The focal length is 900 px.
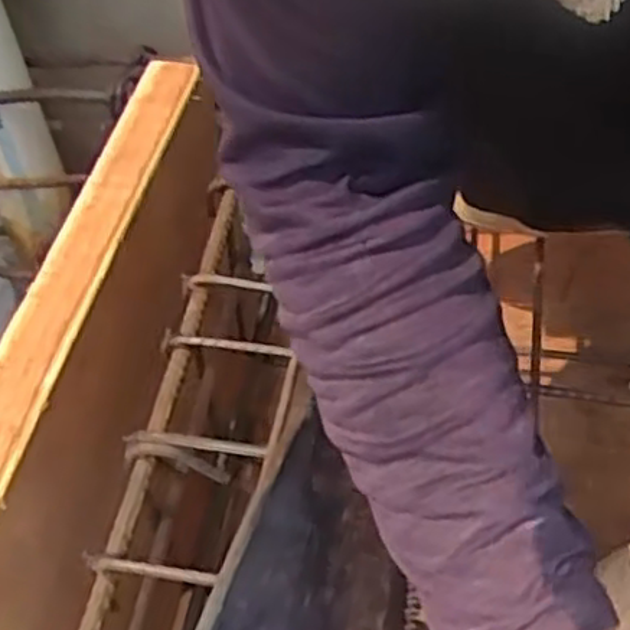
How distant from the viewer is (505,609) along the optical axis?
29.8cm

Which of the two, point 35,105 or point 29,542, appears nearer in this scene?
point 29,542

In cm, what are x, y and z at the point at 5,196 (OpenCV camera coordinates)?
(-32.0, -12.3, 93.7)

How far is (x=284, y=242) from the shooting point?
0.335 metres

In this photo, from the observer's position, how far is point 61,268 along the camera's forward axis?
0.582m

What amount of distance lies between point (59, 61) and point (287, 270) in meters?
0.704

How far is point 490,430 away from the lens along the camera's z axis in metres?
0.321

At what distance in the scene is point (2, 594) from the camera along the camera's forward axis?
1.586 feet

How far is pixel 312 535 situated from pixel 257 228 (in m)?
0.201

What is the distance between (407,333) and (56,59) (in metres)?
0.738

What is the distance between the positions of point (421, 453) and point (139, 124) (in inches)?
17.27

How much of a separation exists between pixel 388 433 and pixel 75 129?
2.438 ft

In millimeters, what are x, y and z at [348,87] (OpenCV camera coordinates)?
(12, -81, 314)

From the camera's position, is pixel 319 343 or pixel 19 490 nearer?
pixel 319 343

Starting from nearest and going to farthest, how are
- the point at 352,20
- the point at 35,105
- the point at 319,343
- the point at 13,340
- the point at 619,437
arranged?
the point at 352,20 < the point at 319,343 < the point at 13,340 < the point at 619,437 < the point at 35,105

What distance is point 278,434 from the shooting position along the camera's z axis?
0.529 m

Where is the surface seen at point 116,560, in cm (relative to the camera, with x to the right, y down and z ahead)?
(-10.6, 13.0, 49.5)

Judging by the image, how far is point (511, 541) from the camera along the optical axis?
0.306m

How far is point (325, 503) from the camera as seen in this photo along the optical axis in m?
0.495

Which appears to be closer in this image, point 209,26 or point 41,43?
point 209,26

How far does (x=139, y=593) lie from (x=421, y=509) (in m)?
0.326

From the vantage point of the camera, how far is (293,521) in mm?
492

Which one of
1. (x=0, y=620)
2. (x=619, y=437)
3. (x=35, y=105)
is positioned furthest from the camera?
(x=35, y=105)
